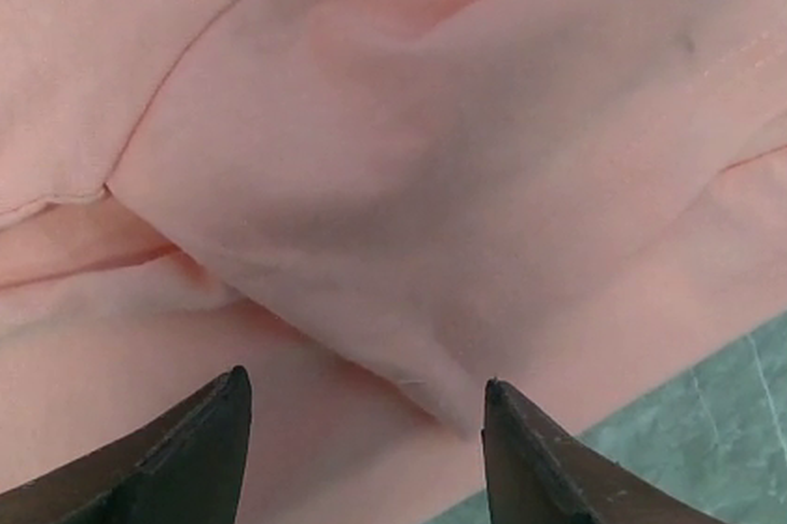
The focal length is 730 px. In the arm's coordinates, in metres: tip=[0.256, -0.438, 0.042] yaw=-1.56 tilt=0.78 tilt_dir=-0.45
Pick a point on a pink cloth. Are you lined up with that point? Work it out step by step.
Pink cloth: pixel (383, 133)
Going straight down, the gripper lands at: (329, 363)
Error right in the image: about 0.008 m
Error up in the image: about 0.052 m
Image right, in the arm's axes = (cos(yaw), sin(yaw)) = (cos(-1.56), sin(-1.56)) = (0.011, -1.000)
Image up, in the arm's axes = (-sin(yaw), cos(yaw)) = (1.000, 0.011)
Move = error right * image right + error up * image up = 0.008 * (0.011, -1.000) + 0.052 * (1.000, 0.011) = (0.052, -0.007) m
Target = tip + move = (0.256, -0.438) + (0.052, -0.007) = (0.308, -0.445) m
Distance to move = sqrt(0.052^2 + (-0.007)^2) = 0.052 m
Lined up (within 0.02 m)? 0.052 >= 0.02, so no
